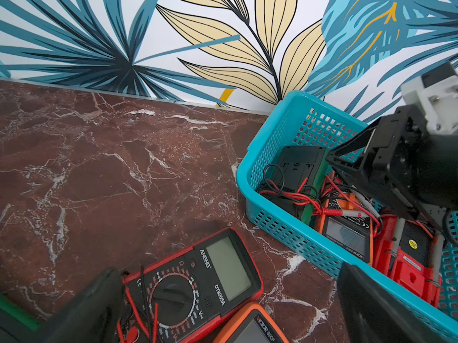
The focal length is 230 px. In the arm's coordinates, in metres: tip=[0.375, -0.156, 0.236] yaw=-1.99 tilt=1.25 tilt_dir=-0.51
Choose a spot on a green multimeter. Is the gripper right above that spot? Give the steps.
Green multimeter: at (296, 166)
Spot straight below the gripper: (181, 334)
Offset right in the image ≈ 0.164 m
Offset up in the image ≈ 0.222 m
Image right, in the arm's axes = (cos(yaw), sin(yaw)) = (cos(-1.99), sin(-1.99)) = (-0.407, -0.913)
Image up, in the arm's axes = (-sin(yaw), cos(yaw)) = (0.913, -0.407)
Move = offset right * image right + offset up * image up = 0.164 * (-0.407, -0.913) + 0.222 * (0.913, -0.407) = (0.136, -0.240) m
New position = tip + move = (0.375, -0.156) + (0.136, -0.240) = (0.511, -0.396) m
Distance to move = sqrt(0.136^2 + (-0.240)^2) = 0.276 m
Lined up (within 0.02 m)? 0.276 >= 0.02, so no
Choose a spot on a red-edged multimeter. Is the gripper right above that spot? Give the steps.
Red-edged multimeter: at (223, 271)
Spot straight below the gripper: (181, 334)
Offset right in the image ≈ 0.043 m
Offset up in the image ≈ 0.059 m
Image right, in the arm's axes = (cos(yaw), sin(yaw)) = (cos(-1.99), sin(-1.99)) = (-0.407, -0.913)
Image up, in the arm's axes = (-sin(yaw), cos(yaw)) = (0.913, -0.407)
Move = offset right * image right + offset up * image up = 0.043 * (-0.407, -0.913) + 0.059 * (0.913, -0.407) = (0.036, -0.063) m
New position = tip + move = (0.375, -0.156) + (0.036, -0.063) = (0.411, -0.219) m
Distance to move = sqrt(0.036^2 + (-0.063)^2) = 0.073 m
Lined up (within 0.02 m)? 0.073 >= 0.02, so no
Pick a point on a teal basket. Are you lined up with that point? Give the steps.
Teal basket: at (278, 112)
Spot straight below the gripper: (181, 334)
Offset right in the image ≈ 0.111 m
Offset up in the image ≈ 0.269 m
Image right, in the arm's axes = (cos(yaw), sin(yaw)) = (cos(-1.99), sin(-1.99)) = (-0.407, -0.913)
Image up, in the arm's axes = (-sin(yaw), cos(yaw)) = (0.913, -0.407)
Move = offset right * image right + offset up * image up = 0.111 * (-0.407, -0.913) + 0.269 * (0.913, -0.407) = (0.200, -0.211) m
New position = tip + move = (0.375, -0.156) + (0.200, -0.211) = (0.575, -0.367) m
Distance to move = sqrt(0.200^2 + (-0.211)^2) = 0.291 m
Lined up (within 0.02 m)? 0.291 >= 0.02, so no
